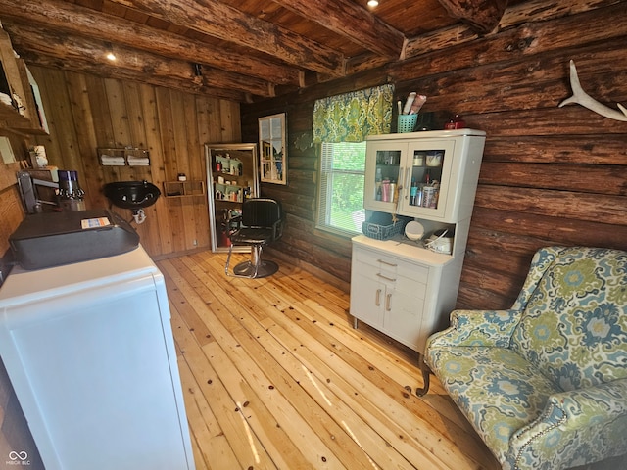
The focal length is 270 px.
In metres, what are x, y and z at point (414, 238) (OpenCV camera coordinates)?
(0.79, 0.03, 2.09)

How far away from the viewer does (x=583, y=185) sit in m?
1.47

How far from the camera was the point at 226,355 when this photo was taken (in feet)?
6.63

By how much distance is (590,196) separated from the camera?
1458 millimetres

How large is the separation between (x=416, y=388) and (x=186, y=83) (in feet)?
12.5

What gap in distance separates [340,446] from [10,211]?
196cm

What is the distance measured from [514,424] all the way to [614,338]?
61 centimetres

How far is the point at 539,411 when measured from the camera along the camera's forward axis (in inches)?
43.9

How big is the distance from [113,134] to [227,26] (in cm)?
225

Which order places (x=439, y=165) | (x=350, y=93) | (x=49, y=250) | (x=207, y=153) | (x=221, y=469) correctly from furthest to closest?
(x=207, y=153) > (x=350, y=93) > (x=439, y=165) > (x=221, y=469) > (x=49, y=250)

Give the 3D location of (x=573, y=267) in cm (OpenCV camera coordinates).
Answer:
(133, 17, 138)

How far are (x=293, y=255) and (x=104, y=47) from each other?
2.76 metres

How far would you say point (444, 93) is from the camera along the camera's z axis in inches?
75.1

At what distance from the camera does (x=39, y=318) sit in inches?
29.0

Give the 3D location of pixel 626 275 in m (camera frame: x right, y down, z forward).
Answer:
(1.42, 0.18, 1.22)

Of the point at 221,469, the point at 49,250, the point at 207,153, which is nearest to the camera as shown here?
the point at 49,250

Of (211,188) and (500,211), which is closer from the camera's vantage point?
(500,211)

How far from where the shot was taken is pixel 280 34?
204 cm

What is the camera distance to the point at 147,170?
346 cm

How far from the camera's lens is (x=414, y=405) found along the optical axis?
1.64 metres

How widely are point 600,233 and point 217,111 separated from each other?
4167 mm

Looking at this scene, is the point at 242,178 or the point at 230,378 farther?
the point at 242,178

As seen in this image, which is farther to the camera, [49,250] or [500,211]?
[500,211]
